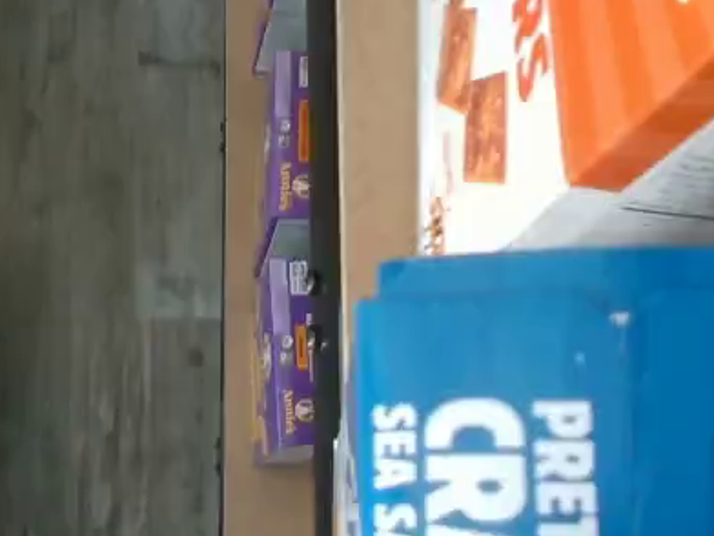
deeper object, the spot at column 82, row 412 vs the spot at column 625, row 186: The spot at column 82, row 412.
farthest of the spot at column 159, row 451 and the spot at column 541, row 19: The spot at column 159, row 451.
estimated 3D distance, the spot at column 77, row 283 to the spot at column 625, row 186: 880 mm.
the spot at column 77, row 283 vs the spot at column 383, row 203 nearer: The spot at column 383, row 203.
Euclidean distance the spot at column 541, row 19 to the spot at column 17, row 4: 967 mm.
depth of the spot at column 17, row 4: 1095 mm.
